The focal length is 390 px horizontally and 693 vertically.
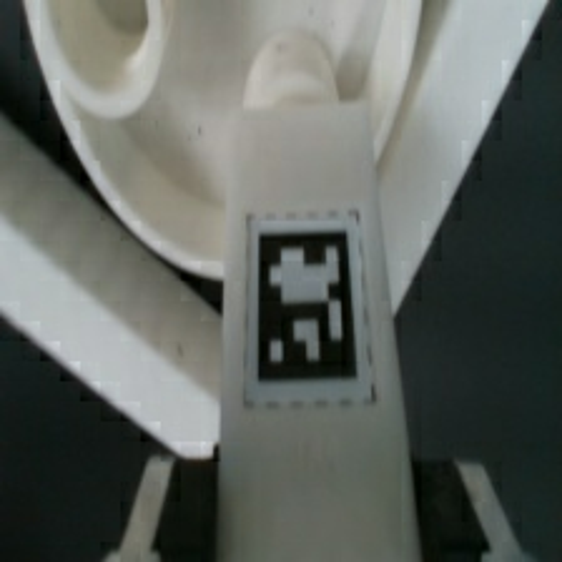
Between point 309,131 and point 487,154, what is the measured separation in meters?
0.080

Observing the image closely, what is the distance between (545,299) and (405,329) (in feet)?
0.191

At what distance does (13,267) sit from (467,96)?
0.146m

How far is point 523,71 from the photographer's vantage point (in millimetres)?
142

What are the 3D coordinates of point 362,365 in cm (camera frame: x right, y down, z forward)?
(1.8, 1.1, 9.0)

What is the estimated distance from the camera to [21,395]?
7.32 inches

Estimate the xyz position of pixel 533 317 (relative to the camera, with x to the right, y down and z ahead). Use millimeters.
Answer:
(106, 10, 170)

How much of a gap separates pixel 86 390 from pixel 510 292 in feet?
0.620

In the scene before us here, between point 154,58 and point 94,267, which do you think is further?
point 94,267

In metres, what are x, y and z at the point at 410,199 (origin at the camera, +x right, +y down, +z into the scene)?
(0.039, -0.013, 0.123)

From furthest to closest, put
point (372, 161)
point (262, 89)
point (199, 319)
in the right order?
point (199, 319) > point (262, 89) > point (372, 161)

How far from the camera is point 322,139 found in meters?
0.110

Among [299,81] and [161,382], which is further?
[161,382]

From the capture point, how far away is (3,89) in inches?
5.78

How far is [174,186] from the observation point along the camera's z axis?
0.146 meters

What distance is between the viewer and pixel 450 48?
0.110 metres

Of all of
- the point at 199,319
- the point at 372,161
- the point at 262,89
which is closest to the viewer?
the point at 372,161

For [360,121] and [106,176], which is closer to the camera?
[360,121]

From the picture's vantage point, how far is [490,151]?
0.492ft

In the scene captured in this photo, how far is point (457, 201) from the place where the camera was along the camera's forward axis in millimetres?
156

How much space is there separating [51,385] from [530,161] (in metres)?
0.211

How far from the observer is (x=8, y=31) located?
0.141 m

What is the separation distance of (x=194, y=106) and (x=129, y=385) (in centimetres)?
6.2
